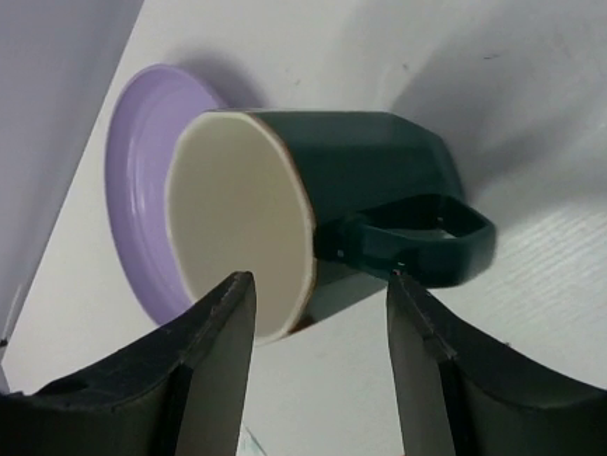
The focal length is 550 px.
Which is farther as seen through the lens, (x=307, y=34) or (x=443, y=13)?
(x=307, y=34)

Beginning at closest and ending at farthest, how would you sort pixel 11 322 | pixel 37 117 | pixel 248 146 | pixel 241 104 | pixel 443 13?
pixel 248 146, pixel 443 13, pixel 241 104, pixel 37 117, pixel 11 322

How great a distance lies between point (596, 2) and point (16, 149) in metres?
0.54

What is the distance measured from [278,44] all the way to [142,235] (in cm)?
22.0

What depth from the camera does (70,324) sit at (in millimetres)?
667

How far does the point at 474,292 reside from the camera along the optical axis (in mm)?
253

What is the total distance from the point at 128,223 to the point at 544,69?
356 mm

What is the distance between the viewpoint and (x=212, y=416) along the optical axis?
92 millimetres

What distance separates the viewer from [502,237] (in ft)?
0.78

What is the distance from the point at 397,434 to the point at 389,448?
12 mm

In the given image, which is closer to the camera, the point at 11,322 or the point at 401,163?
the point at 401,163

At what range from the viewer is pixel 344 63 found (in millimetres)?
288

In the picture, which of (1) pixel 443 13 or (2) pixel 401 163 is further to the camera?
(1) pixel 443 13

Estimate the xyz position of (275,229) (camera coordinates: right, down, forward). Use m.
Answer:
(-0.009, 0.000, 0.179)

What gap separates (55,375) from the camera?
2.441 feet

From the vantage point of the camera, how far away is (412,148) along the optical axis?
8.73 inches

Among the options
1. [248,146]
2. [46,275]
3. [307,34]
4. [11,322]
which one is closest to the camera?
[248,146]

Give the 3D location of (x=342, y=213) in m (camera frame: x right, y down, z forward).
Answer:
(0.013, -0.005, 0.175)

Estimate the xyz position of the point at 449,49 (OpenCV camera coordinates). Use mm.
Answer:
(65, -80, 242)

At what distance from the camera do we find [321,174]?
0.571 feet

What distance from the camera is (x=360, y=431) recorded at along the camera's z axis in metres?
0.33

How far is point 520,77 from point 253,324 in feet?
0.51

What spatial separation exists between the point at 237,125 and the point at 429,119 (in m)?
0.11
